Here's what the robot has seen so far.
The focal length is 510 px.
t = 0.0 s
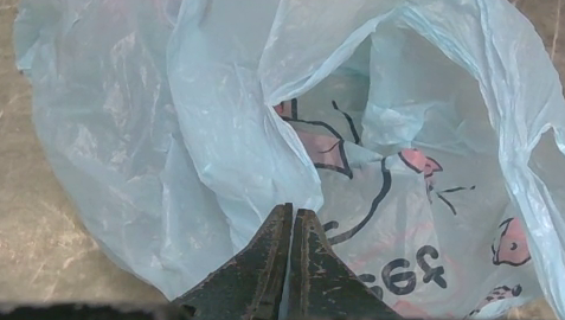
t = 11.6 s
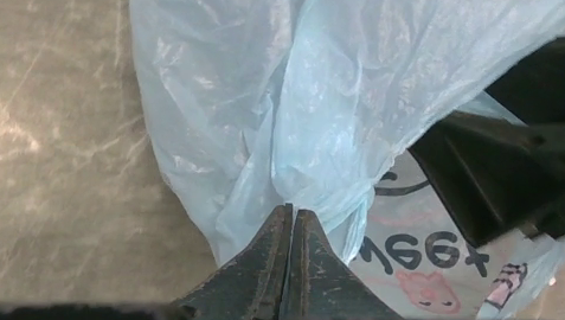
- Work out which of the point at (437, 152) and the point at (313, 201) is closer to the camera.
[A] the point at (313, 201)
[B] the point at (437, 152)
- [A]
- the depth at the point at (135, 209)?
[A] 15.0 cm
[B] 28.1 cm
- [B]
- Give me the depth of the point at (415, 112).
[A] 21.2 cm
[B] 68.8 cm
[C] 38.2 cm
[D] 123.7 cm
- [A]
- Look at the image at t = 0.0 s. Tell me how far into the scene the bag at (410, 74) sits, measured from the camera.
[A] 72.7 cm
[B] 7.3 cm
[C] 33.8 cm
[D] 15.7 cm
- [C]
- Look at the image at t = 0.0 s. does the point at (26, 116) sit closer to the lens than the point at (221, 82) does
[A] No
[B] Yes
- [A]
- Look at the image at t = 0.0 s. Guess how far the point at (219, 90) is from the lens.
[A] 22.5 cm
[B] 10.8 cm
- [A]
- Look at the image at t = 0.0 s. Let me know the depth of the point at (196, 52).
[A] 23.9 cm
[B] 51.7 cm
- [A]
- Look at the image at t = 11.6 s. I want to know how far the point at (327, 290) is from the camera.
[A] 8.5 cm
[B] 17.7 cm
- [A]
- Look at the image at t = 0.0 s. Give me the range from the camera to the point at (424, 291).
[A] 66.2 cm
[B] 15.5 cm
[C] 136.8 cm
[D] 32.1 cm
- [D]
